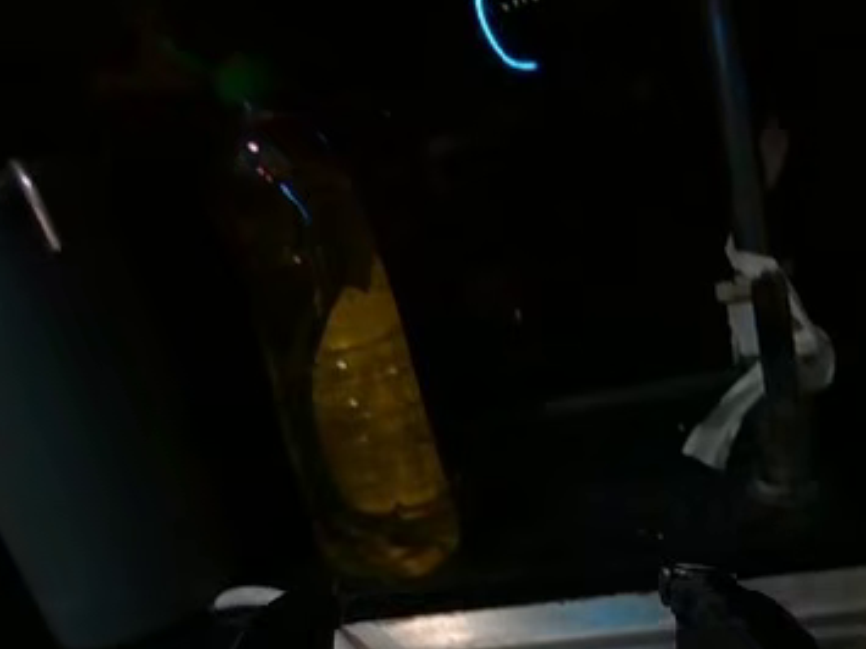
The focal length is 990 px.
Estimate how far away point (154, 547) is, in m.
0.491
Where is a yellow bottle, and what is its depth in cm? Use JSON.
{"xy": [330, 325], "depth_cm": 47.7}
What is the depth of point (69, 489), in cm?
47.2
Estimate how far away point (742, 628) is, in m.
0.090
